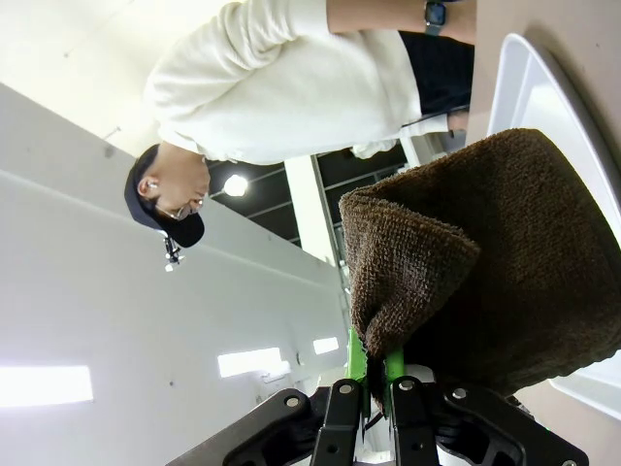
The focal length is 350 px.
camera range to the surface at (53, 421): 3.9 ft.
camera range to the surface at (232, 360): 9.1 ft.
camera range to the surface at (98, 49): 8.0 ft.
camera range to the surface at (188, 274): 8.6 ft.
camera range to the surface at (121, 84): 9.7 ft.
